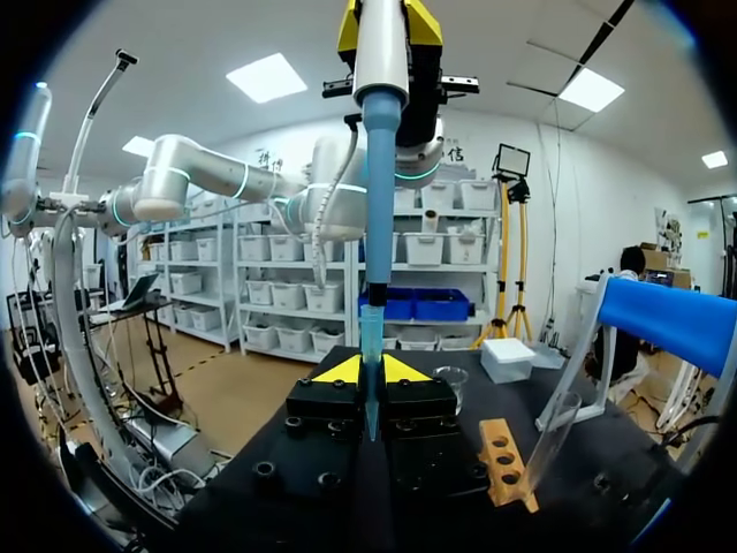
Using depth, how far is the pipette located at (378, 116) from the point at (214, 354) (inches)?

108.7

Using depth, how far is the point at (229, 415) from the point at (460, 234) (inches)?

81.8

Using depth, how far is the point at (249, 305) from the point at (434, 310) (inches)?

66.5

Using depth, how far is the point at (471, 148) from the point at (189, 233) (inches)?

150.1

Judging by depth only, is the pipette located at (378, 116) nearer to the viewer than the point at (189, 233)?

Yes

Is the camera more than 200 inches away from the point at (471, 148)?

No

